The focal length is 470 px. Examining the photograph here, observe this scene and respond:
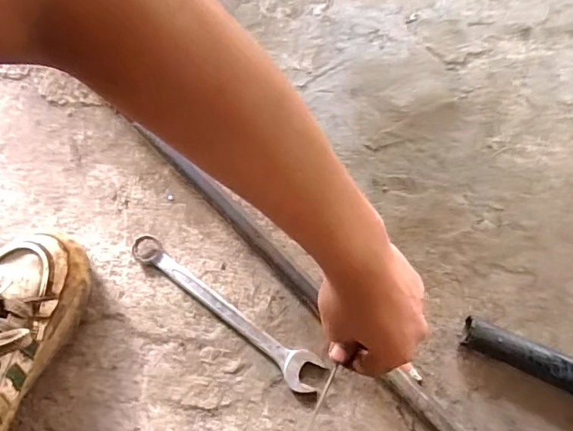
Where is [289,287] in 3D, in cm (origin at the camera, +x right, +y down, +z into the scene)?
(0.4, 7.7, 50.4)

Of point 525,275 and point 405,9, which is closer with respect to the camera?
point 525,275

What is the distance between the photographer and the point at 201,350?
0.498 meters

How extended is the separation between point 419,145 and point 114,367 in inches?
16.80

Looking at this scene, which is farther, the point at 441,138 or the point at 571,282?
the point at 441,138

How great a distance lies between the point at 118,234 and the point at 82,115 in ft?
0.579

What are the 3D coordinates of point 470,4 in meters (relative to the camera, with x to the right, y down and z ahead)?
(0.253, -0.290, 0.652)

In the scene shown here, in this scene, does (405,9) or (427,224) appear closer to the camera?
(427,224)

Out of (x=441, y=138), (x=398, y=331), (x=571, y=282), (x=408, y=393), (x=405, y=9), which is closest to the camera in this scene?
(x=398, y=331)

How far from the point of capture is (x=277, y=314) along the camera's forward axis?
503 mm

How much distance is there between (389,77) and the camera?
61.3 cm

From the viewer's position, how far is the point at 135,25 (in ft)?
0.603

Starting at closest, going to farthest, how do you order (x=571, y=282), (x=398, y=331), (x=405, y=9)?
(x=398, y=331) → (x=571, y=282) → (x=405, y=9)

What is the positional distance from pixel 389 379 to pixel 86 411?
1.018 feet

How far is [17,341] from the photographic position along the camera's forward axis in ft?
1.351

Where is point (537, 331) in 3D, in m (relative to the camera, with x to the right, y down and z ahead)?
(0.262, 0.120, 0.493)

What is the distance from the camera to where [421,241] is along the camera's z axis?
527 mm

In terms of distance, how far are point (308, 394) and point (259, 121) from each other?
33.9 centimetres

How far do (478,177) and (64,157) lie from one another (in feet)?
1.653

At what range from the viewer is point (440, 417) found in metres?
0.442

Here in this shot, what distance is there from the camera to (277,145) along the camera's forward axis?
236 mm

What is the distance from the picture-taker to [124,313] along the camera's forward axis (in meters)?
0.513

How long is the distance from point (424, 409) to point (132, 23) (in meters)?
0.414
